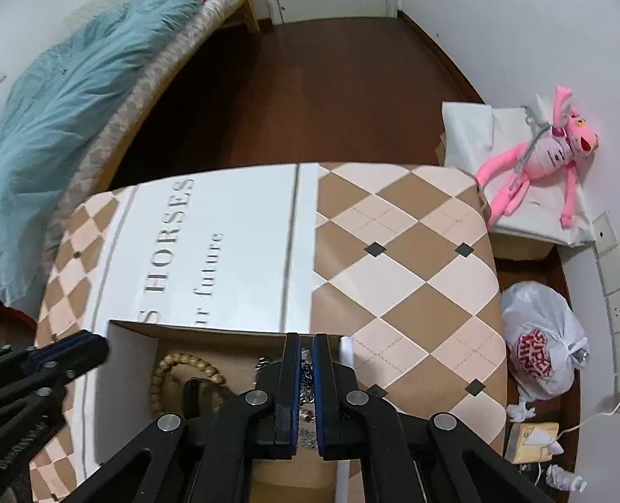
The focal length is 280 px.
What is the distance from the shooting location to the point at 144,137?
1.135m

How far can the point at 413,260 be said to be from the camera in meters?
0.234

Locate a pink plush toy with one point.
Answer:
(538,160)

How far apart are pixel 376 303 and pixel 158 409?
0.214 meters

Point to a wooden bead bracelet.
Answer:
(180,366)

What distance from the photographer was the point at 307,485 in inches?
6.37

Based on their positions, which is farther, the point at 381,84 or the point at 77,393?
the point at 381,84

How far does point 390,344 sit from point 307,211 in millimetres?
143

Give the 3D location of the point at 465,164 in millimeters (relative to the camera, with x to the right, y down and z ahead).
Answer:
(378, -218, 595)

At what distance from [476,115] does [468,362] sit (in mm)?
735

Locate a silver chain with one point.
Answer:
(307, 382)

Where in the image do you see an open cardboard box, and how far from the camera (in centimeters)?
(130, 371), 18.2 centimeters

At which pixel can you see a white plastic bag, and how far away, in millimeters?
(542, 348), 387 millimeters

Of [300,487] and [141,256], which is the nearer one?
[300,487]

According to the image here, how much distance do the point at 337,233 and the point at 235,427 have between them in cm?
20.9

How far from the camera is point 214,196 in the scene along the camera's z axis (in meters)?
0.295

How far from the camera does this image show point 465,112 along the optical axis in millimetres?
643

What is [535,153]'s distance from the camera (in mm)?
477

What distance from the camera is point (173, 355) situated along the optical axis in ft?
0.702

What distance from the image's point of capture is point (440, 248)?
0.235 m

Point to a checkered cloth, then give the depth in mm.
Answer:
(400, 252), 239 mm

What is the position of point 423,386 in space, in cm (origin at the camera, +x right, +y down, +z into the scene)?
(8.8, 10.2, 18.7)

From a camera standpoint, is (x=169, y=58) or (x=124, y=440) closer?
(x=124, y=440)
